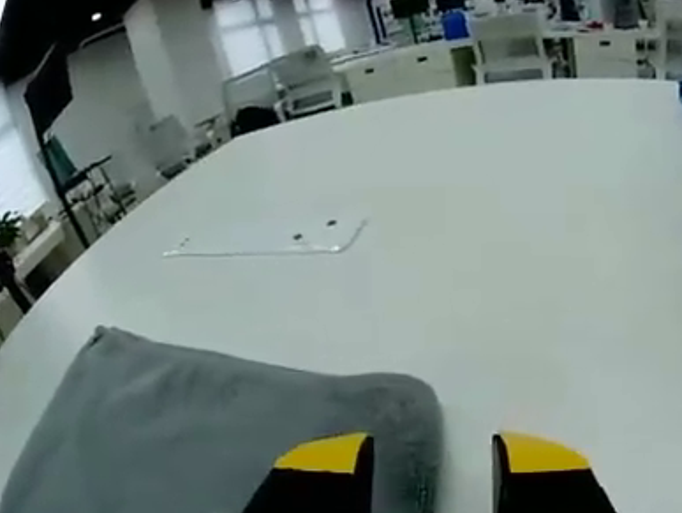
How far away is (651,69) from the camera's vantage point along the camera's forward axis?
146.5 cm

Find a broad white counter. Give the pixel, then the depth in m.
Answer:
(596, 212), 0.230 m

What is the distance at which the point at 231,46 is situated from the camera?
15.607 ft

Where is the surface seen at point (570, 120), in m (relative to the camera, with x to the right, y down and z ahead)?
(0.291, -0.185, 0.400)

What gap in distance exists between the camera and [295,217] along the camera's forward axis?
396mm

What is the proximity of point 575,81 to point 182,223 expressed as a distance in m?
0.76

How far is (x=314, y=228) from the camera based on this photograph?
1.176ft

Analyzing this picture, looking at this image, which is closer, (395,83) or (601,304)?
(601,304)

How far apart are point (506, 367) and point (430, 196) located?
0.20 metres

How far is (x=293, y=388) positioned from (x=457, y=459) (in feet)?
0.33

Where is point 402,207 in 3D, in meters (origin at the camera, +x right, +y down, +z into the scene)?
(0.055, -0.045, 0.332)

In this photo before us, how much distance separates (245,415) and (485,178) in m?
0.28

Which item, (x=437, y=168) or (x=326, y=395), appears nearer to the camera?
(x=326, y=395)

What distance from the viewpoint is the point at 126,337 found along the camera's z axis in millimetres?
318

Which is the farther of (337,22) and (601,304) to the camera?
(337,22)

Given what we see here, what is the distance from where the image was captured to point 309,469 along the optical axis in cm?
8.2

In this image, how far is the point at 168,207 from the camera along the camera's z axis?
26.78 inches

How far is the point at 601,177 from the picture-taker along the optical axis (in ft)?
0.88
